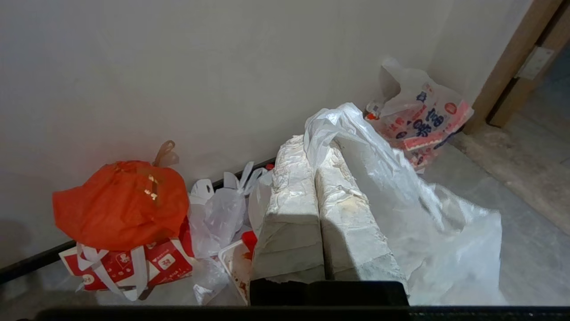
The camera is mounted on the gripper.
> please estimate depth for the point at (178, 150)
0.744 m from the camera.
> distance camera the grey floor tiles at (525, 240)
I'd say 0.788 m.
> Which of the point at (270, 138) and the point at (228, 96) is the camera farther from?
It's the point at (270, 138).
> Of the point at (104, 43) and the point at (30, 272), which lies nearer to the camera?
It looks like the point at (104, 43) is nearer.
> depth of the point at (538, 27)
It's about 0.802 m away.
